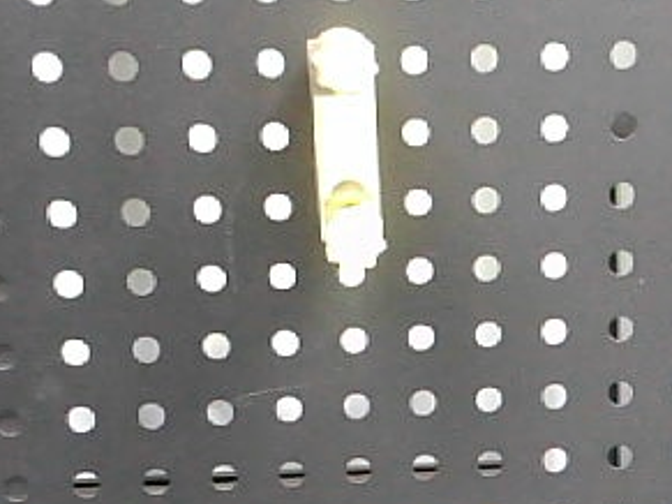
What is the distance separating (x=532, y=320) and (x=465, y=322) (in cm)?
1.6

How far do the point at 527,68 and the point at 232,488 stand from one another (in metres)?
0.120

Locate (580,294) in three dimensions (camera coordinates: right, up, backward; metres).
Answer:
(0.058, -0.010, -0.267)

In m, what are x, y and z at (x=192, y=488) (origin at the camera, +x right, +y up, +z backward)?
(-0.034, -0.056, -0.274)

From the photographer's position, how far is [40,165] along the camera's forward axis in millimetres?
262

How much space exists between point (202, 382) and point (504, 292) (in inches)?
2.90

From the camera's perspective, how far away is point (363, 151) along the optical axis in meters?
0.245

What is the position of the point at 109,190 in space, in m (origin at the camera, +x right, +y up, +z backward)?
(-0.050, 0.013, -0.263)

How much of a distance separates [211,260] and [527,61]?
0.278ft

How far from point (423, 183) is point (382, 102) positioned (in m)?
0.020

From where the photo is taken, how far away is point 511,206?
0.264 metres

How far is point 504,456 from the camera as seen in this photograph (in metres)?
0.273

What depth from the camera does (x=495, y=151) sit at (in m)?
0.262

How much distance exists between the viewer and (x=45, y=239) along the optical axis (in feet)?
0.867

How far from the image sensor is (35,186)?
262mm

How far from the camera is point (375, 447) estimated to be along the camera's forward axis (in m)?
0.272

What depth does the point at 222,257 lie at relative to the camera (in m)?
0.265
